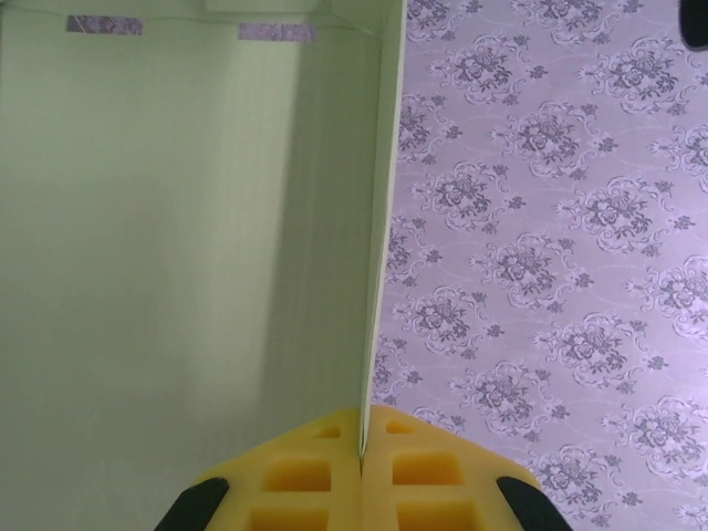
In the depth comparison of point <444, 461> and point <585, 148>, the closer one is point <444, 461>.
The distance from point <599, 472> to point <506, 384> is 10.4 centimetres.
The picture puts point <252, 487> at a depth of 6.4 centimetres.
Relative to the camera, point <547, 55> sits at a depth of 37.8 centimetres.
